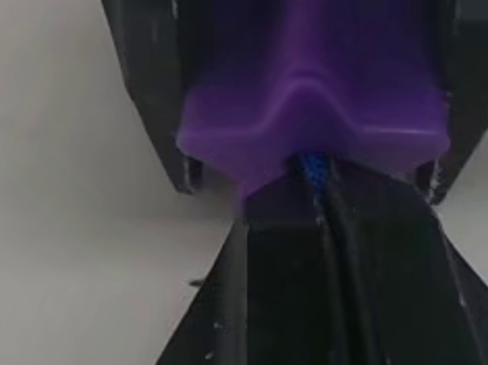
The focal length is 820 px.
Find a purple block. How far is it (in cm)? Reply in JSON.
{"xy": [318, 67], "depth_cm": 8.9}
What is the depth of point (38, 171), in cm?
11.8
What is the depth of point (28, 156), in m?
0.119
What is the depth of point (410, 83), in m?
0.096
